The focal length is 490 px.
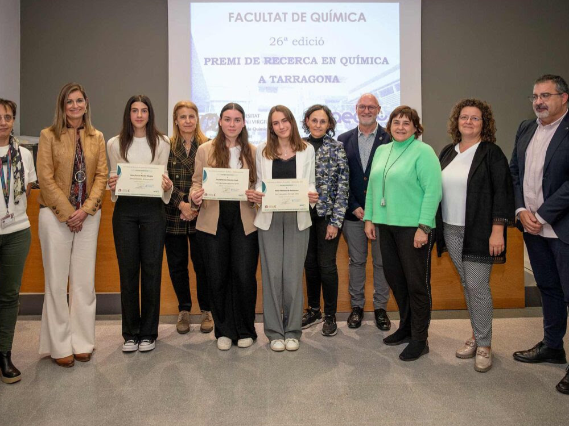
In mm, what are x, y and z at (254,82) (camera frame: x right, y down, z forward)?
(-397, -1729, 6532)

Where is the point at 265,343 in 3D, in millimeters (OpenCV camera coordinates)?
(-124, 847, 3203)

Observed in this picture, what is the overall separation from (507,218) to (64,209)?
2478mm

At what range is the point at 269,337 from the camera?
10.2ft

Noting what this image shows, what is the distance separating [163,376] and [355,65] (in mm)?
5038

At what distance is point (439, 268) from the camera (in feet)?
13.0

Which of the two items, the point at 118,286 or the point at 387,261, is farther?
the point at 118,286

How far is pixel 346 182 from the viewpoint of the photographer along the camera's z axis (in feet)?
10.5

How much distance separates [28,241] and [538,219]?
110 inches

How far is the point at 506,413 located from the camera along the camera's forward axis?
7.62 ft

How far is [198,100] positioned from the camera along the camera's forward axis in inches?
257

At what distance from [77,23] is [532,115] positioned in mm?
6436

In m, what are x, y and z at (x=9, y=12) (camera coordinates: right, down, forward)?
(-3.57, -2.61, 6.33)

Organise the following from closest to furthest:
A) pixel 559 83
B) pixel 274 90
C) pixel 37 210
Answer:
pixel 559 83
pixel 37 210
pixel 274 90

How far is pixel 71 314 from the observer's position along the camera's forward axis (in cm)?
295

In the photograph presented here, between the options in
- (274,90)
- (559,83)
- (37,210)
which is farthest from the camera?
(274,90)

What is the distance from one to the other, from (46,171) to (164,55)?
4.41 metres

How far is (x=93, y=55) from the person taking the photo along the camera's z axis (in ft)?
22.0

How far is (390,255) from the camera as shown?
302 centimetres

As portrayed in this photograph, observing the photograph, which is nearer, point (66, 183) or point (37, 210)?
point (66, 183)

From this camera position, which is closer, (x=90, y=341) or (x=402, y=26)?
(x=90, y=341)

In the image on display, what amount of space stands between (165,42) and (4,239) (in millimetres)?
4810

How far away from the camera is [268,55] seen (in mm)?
6512
